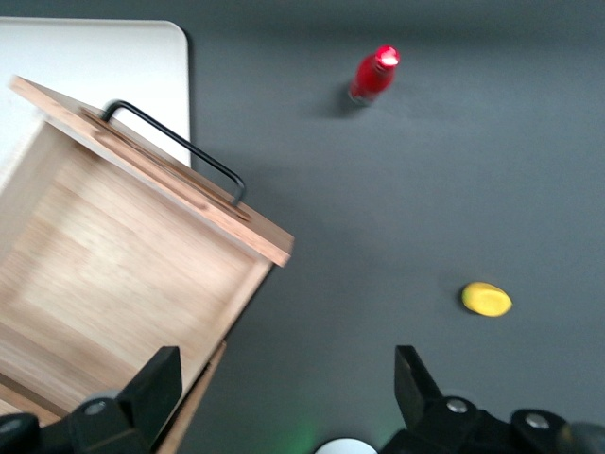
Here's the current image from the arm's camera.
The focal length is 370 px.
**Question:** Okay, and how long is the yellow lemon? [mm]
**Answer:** 82

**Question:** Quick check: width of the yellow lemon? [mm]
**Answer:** 55

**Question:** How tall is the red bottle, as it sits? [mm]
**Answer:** 187

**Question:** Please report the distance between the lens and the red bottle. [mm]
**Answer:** 469

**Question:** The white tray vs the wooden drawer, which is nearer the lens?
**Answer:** wooden drawer

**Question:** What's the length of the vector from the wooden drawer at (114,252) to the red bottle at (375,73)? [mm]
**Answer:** 400

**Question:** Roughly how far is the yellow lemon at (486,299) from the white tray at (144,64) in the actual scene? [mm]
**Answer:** 720

